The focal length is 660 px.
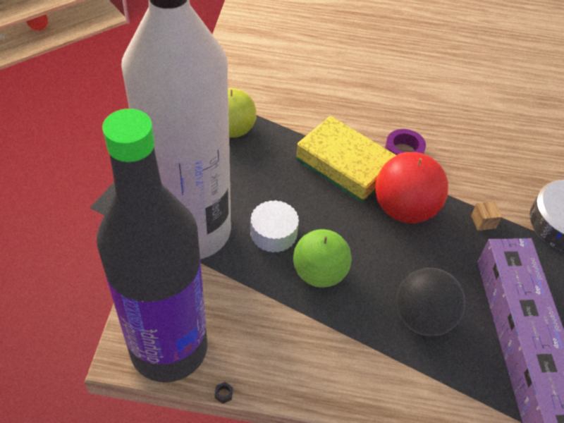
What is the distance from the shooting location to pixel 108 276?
1.659 ft

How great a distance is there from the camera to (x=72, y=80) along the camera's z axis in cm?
207.7

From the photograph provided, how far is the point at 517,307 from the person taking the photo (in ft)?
2.113

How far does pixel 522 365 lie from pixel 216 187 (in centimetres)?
33.2

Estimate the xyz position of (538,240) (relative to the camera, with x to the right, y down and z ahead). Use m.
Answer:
(0.291, 0.033, 0.751)

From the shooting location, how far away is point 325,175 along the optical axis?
78.8 centimetres

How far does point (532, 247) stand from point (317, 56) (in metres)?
0.412

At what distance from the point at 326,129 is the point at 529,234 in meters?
0.265

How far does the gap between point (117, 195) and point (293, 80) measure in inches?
19.38

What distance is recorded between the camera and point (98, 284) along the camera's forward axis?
163.0 centimetres

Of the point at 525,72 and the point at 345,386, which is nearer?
the point at 345,386

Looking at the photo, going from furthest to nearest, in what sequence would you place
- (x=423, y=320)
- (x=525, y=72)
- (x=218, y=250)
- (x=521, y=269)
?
(x=525, y=72) > (x=218, y=250) > (x=521, y=269) > (x=423, y=320)

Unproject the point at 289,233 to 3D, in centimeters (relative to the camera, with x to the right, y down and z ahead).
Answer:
(0.8, 2.4, 70.9)

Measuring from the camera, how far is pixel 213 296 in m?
0.687

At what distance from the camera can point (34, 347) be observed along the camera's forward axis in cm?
151.8

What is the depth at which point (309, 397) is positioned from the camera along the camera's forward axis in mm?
625

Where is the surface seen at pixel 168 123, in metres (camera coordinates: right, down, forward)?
(-0.094, -0.073, 0.552)

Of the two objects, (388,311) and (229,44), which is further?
(229,44)

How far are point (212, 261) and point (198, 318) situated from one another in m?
0.143

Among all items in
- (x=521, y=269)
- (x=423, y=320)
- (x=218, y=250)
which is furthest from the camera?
(x=218, y=250)

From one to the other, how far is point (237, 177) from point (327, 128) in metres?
0.124

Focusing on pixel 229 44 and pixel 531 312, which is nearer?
pixel 531 312

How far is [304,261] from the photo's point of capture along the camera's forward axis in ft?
2.184
